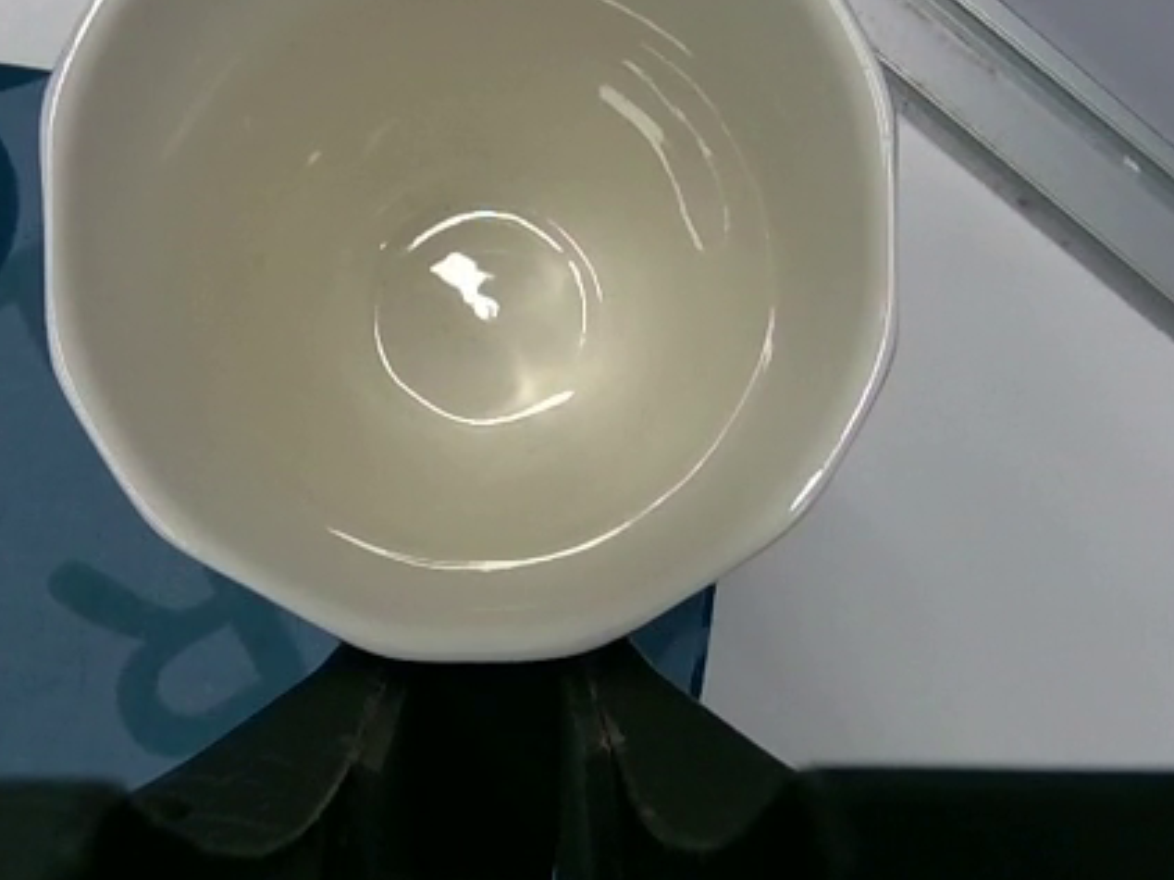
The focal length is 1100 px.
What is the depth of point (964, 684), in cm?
27.1
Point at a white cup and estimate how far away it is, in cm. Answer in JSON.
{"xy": [470, 131], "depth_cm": 12.8}
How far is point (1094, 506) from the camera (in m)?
0.278
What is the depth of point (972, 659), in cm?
27.2
